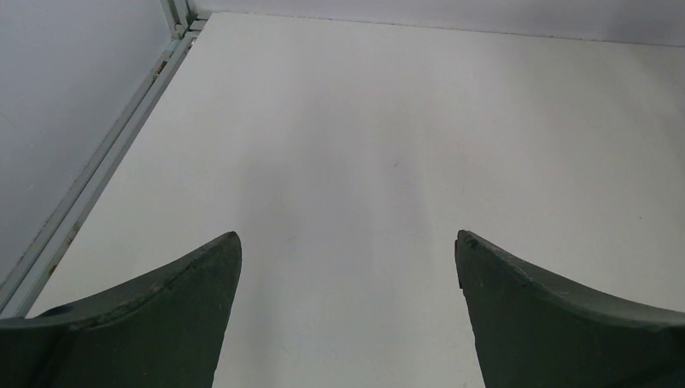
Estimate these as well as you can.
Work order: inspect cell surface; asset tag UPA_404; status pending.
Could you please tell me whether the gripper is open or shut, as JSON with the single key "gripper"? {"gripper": "open"}
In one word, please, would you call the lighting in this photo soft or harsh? Soft
Is it the case that the spot at pixel (x=125, y=199) lies farther from the camera than the spot at pixel (x=605, y=138)? (yes/no) no
Tell me the depth offset from the spot at pixel (x=130, y=161) to the spot at pixel (x=172, y=74). [inches] Roughly is fine. 4
Straight-line distance, the spot at pixel (x=172, y=74) to the point at (x=371, y=119)? [inches] Roughly is fine. 10
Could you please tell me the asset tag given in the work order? The asset tag in the work order is UPA_404.
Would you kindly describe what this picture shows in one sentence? A plain, pale flat surface with nothing on it is seen between two dark fingers, with a grey rail running along the left side.
So how far away from us is the spot at pixel (x=132, y=235) in this picture? [inches] Roughly is fine. 11
